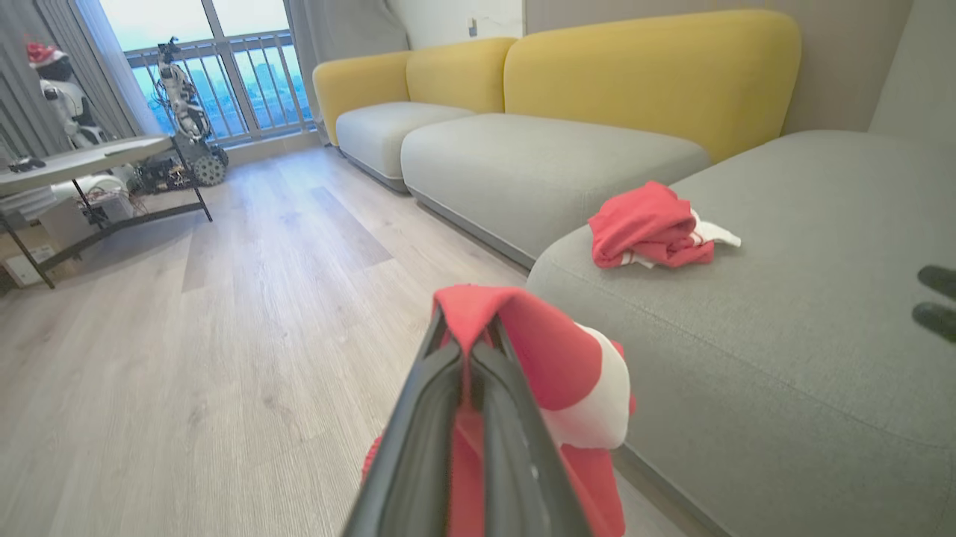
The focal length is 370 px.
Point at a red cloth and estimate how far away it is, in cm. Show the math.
Location: (642, 224)
Endpoints: (645, 185), (654, 261)
Span in the image = √((654 - 645)² + (261 - 185)²) = 77 px
Actual span ≈ 10.8 cm
Distance from the camera = focal length · actual span / span in the image = 370 · 10.8 / 77 = 51.9 cm
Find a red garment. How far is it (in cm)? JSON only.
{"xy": [572, 368], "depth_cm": 11.5}
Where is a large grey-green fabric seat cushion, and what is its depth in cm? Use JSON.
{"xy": [795, 379], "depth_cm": 35.3}
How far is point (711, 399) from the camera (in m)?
0.402
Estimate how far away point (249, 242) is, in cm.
165.7
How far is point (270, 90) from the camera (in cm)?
325.8
